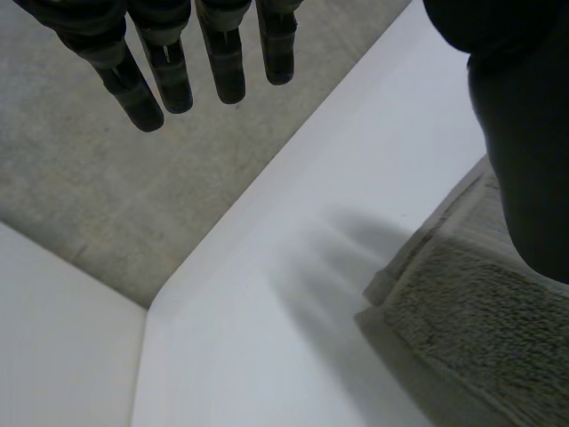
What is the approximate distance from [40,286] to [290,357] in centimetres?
37.1

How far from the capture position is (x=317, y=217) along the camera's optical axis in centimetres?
33.0

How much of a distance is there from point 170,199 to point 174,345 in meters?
0.253

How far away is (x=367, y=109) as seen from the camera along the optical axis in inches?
16.25

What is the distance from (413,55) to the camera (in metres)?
0.417

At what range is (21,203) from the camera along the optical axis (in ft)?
1.661

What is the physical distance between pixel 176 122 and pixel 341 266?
0.397 metres

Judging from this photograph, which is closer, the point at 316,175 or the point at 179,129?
the point at 316,175

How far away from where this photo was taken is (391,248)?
0.223 m

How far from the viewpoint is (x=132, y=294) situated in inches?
23.08

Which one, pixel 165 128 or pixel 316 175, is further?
pixel 165 128

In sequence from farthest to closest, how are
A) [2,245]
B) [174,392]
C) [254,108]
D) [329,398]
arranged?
[254,108]
[2,245]
[174,392]
[329,398]

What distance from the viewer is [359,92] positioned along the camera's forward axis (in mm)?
476

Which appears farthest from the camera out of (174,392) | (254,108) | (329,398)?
(254,108)

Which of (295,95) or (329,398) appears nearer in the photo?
(329,398)

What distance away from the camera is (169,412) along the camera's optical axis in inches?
11.84

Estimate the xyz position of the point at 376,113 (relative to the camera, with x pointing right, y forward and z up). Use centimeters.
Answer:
(10.1, 38.6, 11.4)

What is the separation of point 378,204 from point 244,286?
16.2cm

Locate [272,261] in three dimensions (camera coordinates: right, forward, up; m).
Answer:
(-0.013, 0.342, -0.044)

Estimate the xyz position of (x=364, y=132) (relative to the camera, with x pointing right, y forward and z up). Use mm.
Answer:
(85, 377, 90)

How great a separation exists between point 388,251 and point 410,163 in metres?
0.086

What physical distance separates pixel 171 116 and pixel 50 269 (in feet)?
0.912

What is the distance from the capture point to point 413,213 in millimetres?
228
